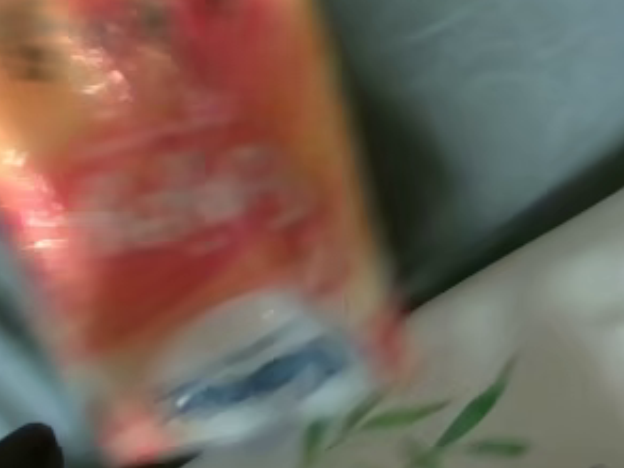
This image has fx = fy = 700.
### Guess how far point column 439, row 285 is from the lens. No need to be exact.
about 138mm

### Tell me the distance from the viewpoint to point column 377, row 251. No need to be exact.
about 134mm

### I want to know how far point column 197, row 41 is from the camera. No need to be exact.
about 88mm

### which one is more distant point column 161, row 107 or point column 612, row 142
point column 612, row 142

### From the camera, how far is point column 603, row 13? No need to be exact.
about 120mm

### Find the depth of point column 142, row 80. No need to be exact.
about 90mm

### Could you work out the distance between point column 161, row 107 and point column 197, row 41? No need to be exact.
about 10mm

